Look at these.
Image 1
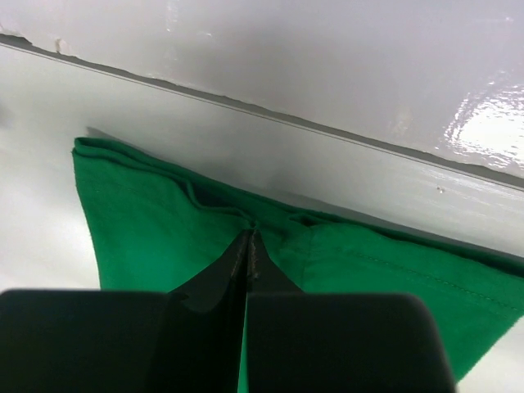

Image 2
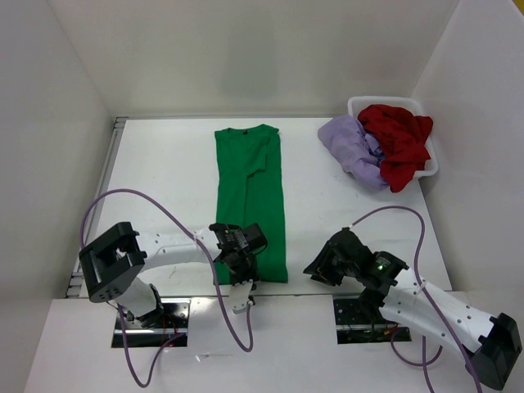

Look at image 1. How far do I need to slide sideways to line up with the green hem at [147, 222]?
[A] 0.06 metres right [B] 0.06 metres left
[B] 0.06 metres left
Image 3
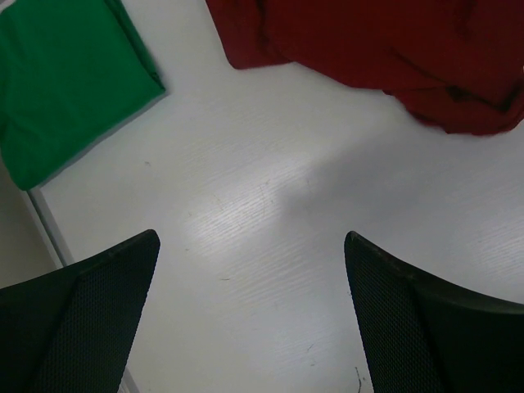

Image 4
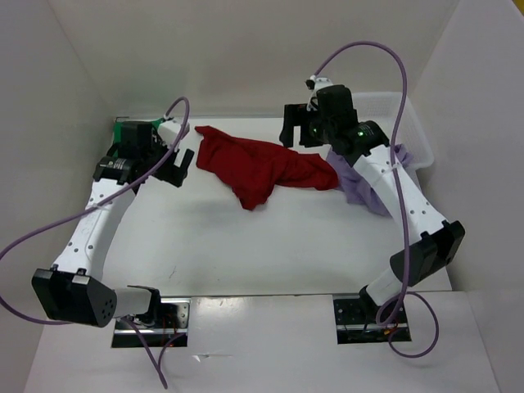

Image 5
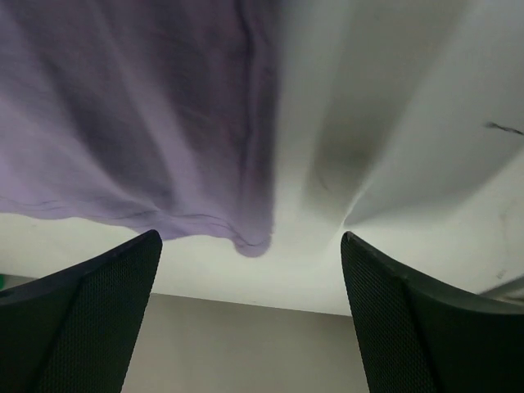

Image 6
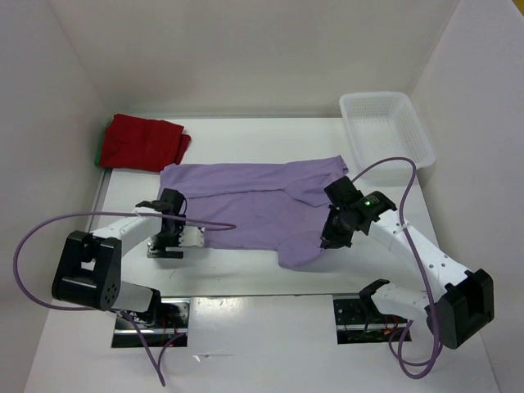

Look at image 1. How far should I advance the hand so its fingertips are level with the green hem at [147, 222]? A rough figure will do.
0.02 metres
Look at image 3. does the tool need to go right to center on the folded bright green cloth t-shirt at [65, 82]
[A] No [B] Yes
[A] No
